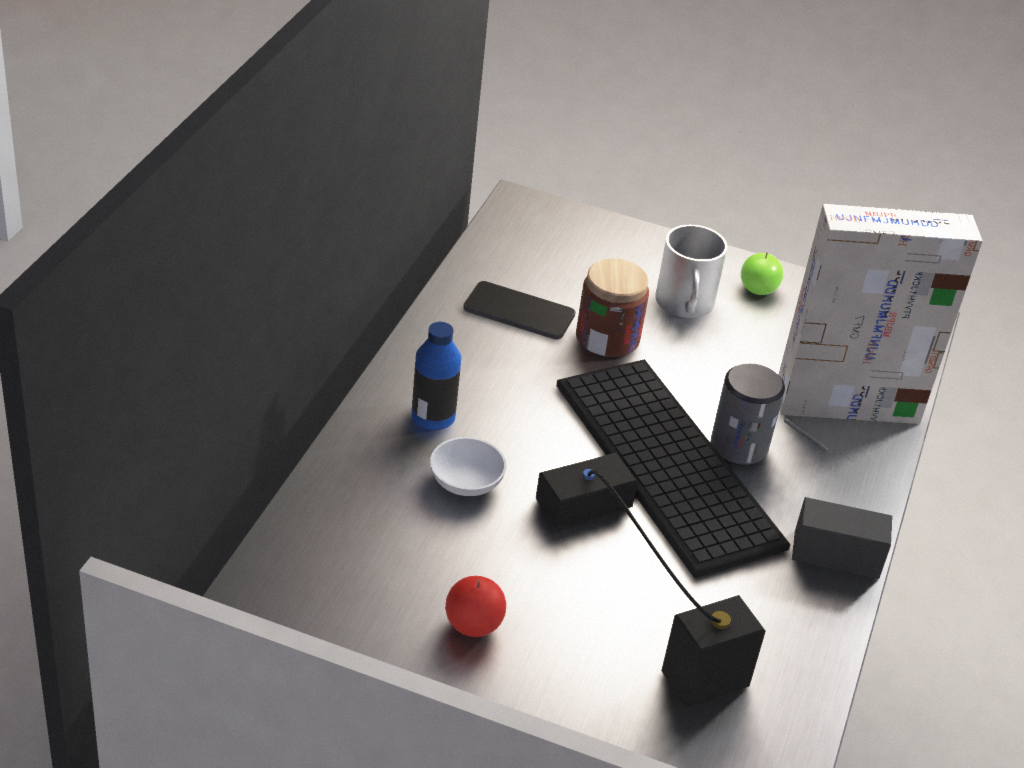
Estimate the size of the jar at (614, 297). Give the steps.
True size ≈ 12.7 cm
Opposite edges: (605, 355), (621, 259)
Size in the image = √((621 - 605)² + (355 - 259)²) = 97 px
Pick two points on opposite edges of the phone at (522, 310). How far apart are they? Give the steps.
True size ≈ 14.2 cm
Opposite edges: (470, 294), (569, 325)
Size in the image = √((569 - 470)² + (325 - 294)²) = 104 px
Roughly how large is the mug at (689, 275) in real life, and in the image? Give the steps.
True size ≈ 12.8 cm
Opposite edges: (681, 316), (699, 226)
Size in the image = √((699 - 681)² + (316 - 226)²) = 92 px
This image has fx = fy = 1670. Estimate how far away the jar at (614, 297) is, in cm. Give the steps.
Depth = focal length × true size / size in the image = 1670 × 12.7 / 97 = 218.6 cm
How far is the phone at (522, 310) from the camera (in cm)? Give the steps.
Depth = focal length × true size / size in the image = 1670 × 14.2 / 104 = 228.0 cm
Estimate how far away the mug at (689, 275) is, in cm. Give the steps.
Depth = focal length × true size / size in the image = 1670 × 12.8 / 92 = 232.3 cm
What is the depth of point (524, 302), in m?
2.27
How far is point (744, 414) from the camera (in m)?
2.02
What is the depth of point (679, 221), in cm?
359.8
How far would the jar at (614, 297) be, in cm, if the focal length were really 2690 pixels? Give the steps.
Depth = focal length × true size / size in the image = 2690 × 12.7 / 97 = 352.2 cm
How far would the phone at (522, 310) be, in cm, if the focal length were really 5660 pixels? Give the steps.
Depth = focal length × true size / size in the image = 5660 × 14.2 / 104 = 772.8 cm
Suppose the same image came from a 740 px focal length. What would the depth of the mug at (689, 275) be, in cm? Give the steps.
Depth = focal length × true size / size in the image = 740 × 12.8 / 92 = 103.0 cm
